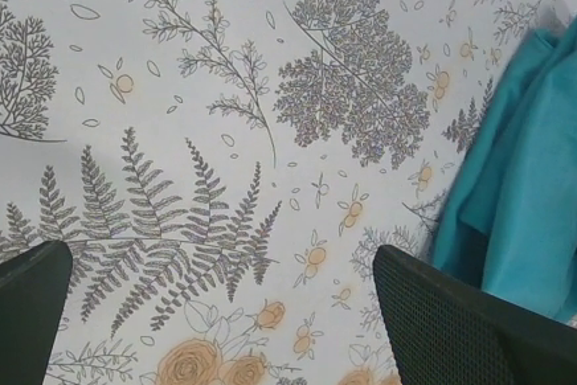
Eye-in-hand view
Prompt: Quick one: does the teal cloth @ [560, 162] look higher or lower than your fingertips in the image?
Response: higher

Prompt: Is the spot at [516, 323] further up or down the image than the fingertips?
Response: down

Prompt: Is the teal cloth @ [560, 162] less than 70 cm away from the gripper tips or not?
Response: yep

